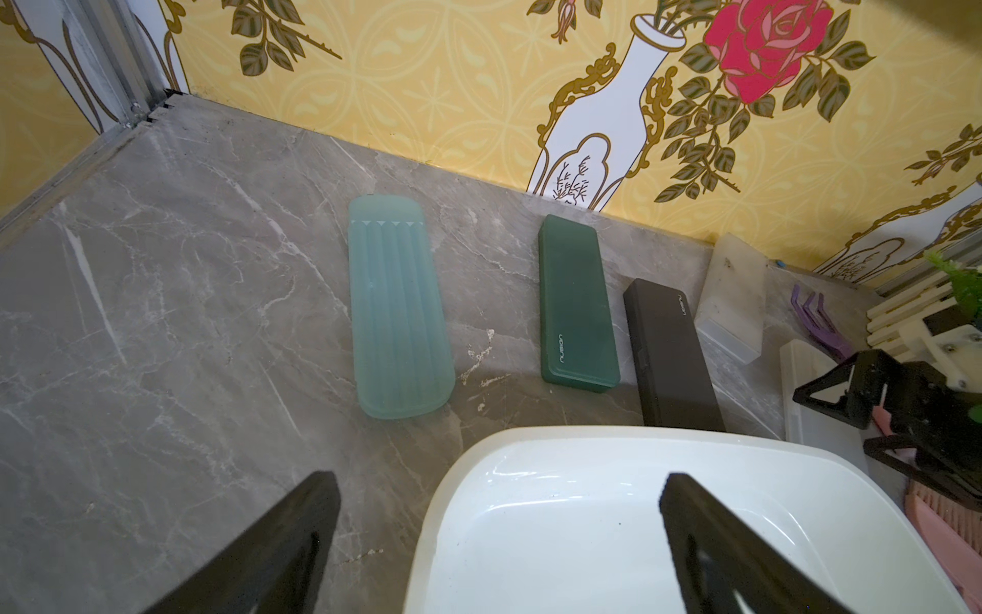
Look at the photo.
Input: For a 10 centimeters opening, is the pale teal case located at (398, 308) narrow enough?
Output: Yes
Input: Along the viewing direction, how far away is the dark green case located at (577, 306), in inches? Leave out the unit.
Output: 13.7
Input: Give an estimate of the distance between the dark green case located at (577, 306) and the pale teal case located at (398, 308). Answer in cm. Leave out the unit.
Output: 17.5
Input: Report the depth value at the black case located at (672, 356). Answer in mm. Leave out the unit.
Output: 348
